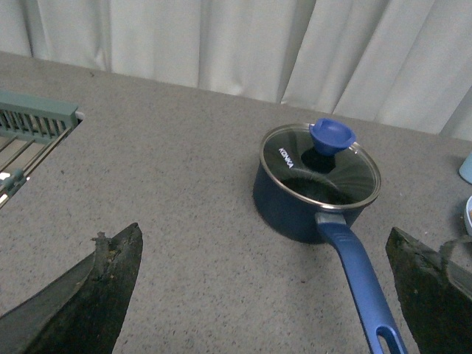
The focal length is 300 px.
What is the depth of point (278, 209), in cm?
37.9
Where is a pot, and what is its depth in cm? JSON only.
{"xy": [313, 196], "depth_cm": 34.6}
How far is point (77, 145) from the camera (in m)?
0.483
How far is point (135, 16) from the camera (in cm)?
59.0
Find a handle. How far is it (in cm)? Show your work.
Location: (361, 284)
Edge pixels: (349, 288), (376, 277)
Size in the image = √((376 - 349)² + (288 - 277)²) = 29 px
Physical size ≈ 2.7 cm
Depth = focal length · physical size / size in the image = 300 · 2.7 / 29 = 27.9 cm
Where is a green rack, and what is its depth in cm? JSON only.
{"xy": [34, 122], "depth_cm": 56.5}
